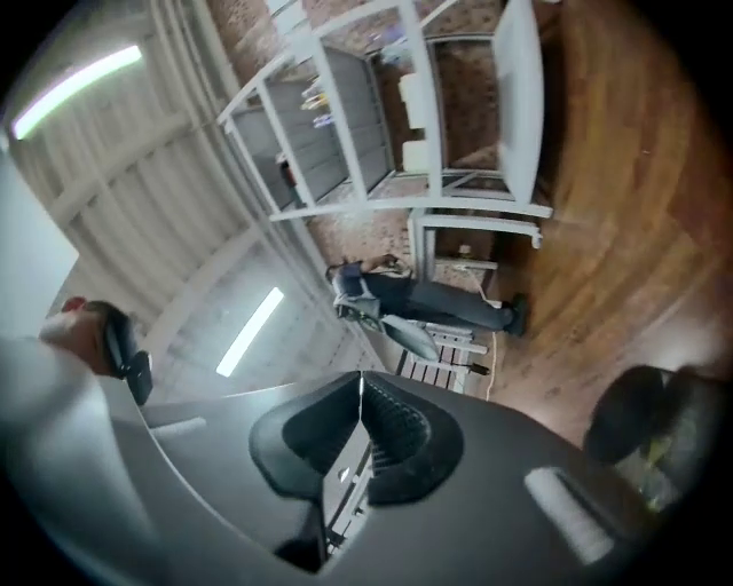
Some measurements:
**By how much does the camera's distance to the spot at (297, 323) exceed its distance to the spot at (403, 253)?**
1.22 m

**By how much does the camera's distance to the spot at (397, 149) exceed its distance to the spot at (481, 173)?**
0.17 m

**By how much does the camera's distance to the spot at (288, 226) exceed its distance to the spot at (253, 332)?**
0.57 m

